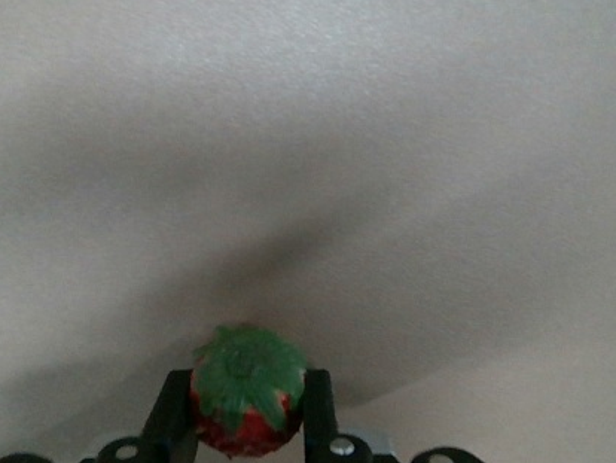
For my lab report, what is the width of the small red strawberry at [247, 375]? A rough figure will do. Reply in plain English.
To grasp the small red strawberry at [247, 375], the gripper must open about 3 cm.
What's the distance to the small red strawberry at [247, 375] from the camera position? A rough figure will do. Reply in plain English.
The estimated depth of the small red strawberry at [247, 375] from the camera is 14 cm.
